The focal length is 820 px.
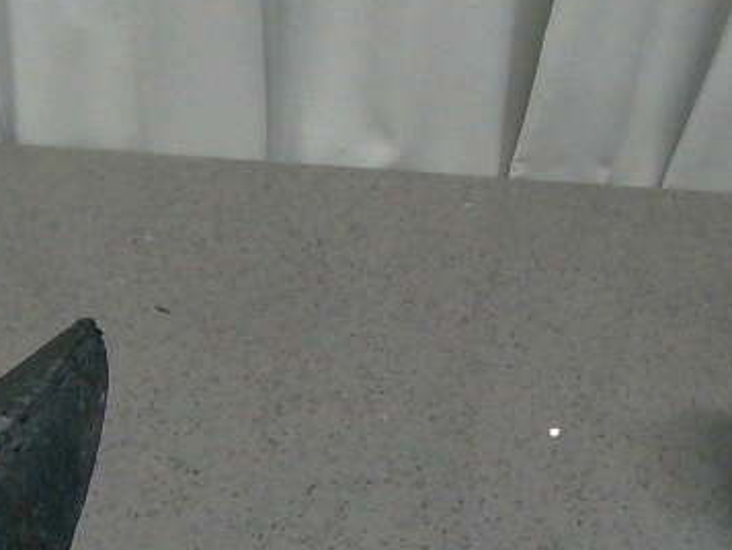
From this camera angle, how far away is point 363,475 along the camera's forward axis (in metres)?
0.430

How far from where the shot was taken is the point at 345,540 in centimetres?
40.0

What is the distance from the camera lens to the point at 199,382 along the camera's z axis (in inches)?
18.57

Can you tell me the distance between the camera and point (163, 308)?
519 millimetres

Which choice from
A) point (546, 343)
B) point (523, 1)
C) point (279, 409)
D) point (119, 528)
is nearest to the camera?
point (119, 528)

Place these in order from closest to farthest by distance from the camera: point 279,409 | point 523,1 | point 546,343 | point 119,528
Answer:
point 119,528
point 279,409
point 546,343
point 523,1

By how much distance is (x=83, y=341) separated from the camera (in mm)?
94

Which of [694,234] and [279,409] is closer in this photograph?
[279,409]

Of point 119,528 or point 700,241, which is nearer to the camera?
point 119,528

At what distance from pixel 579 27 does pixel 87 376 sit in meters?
0.547

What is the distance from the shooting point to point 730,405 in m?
0.483

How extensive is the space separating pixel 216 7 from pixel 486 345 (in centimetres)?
31.1

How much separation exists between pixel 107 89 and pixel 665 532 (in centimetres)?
49.6

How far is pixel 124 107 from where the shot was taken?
2.111 ft

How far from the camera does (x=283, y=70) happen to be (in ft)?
2.052

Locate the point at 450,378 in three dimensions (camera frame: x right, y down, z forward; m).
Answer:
(0.049, 0.060, 0.485)

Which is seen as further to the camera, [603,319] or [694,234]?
[694,234]

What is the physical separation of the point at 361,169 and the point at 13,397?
0.585 metres

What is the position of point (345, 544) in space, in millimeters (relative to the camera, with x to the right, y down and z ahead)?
(-10, 126, 398)

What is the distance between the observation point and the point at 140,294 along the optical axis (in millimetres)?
528

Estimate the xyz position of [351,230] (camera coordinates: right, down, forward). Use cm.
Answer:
(-1.0, -3.3, 59.2)

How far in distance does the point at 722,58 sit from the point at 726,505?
0.325 m
